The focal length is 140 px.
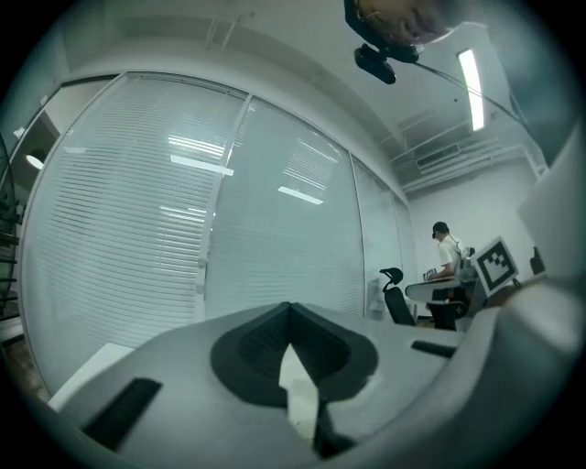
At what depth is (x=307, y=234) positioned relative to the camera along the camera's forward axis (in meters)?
0.755

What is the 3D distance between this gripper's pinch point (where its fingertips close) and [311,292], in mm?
651

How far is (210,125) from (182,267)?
28.23 inches

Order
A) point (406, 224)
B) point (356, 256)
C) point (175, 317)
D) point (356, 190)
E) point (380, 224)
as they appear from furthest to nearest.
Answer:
1. point (406, 224)
2. point (380, 224)
3. point (356, 190)
4. point (356, 256)
5. point (175, 317)

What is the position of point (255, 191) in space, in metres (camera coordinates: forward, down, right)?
(0.639, -0.207, -0.180)

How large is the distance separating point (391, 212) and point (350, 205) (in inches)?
43.18

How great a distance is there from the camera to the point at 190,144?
1.626 ft

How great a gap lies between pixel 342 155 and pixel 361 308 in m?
1.362

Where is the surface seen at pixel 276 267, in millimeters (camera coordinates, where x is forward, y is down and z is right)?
(625, 150, -75)

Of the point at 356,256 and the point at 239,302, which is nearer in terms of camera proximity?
the point at 239,302

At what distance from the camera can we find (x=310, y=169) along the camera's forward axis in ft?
2.906

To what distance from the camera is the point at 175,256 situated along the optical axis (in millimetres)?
414

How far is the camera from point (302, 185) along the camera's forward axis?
812 mm

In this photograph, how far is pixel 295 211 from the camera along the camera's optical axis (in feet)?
2.439

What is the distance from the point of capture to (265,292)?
22.53 inches

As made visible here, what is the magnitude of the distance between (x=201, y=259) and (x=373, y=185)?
177.6cm

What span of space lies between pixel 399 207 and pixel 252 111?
2.499 meters

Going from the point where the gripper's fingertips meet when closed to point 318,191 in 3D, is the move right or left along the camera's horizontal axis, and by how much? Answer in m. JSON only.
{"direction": "right", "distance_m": 0.155}

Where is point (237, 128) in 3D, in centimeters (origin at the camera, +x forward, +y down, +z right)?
(64.1, -60.3, -31.6)

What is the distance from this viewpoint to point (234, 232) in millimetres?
554

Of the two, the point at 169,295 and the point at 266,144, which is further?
the point at 266,144

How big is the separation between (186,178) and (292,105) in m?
1.139

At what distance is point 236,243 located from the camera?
1.804 ft

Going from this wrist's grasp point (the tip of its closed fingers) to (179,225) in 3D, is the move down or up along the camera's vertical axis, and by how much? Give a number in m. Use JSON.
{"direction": "up", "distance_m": 0.087}

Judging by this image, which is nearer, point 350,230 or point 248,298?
point 248,298

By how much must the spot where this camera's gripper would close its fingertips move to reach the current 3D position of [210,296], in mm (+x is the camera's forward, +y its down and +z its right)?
(344, 182, -324)

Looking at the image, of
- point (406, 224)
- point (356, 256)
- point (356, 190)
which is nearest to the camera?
point (356, 256)
